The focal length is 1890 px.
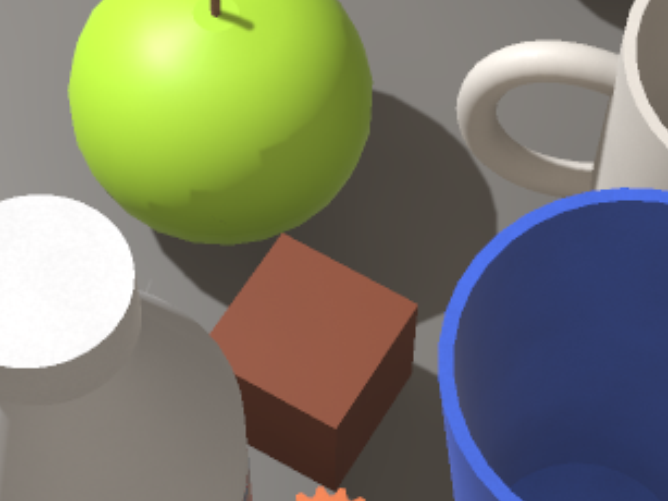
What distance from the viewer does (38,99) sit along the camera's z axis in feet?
1.73

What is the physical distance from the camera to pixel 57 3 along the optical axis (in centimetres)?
54.3

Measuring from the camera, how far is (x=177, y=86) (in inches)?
17.73

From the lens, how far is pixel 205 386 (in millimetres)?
330

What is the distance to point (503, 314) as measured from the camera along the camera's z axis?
0.40 metres

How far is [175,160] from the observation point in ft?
1.49
